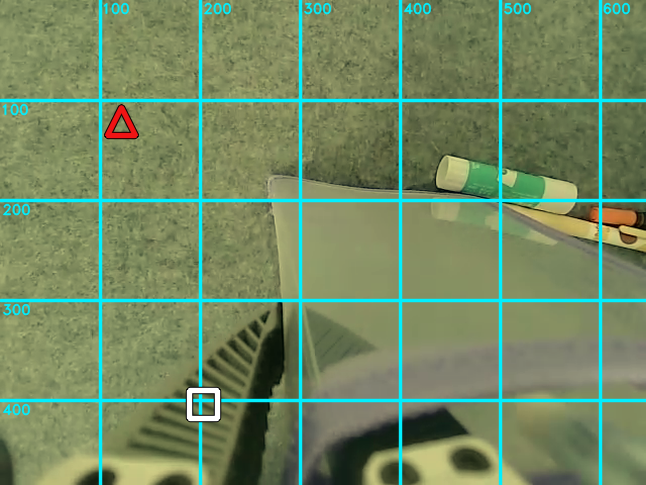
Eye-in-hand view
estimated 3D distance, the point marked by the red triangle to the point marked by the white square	9 inches
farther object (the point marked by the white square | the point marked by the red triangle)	the point marked by the red triangle
